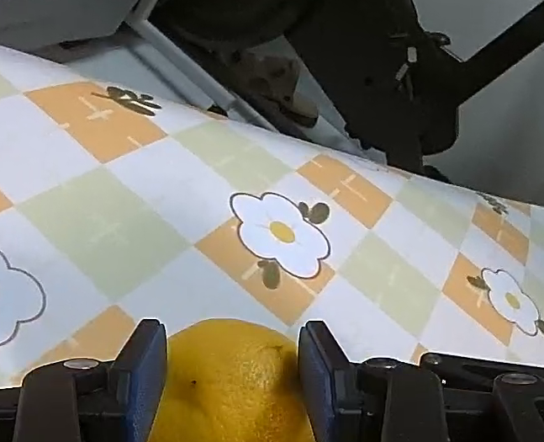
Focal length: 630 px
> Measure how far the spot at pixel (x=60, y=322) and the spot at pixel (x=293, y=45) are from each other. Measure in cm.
117.2 cm
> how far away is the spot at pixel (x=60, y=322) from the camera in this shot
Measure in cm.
20.8 cm
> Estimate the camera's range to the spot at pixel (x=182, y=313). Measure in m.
0.243 m
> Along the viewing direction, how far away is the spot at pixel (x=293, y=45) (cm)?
130.1 cm
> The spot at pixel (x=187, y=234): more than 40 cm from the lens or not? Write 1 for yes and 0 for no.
0
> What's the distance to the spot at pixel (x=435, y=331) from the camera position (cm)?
32.8 cm
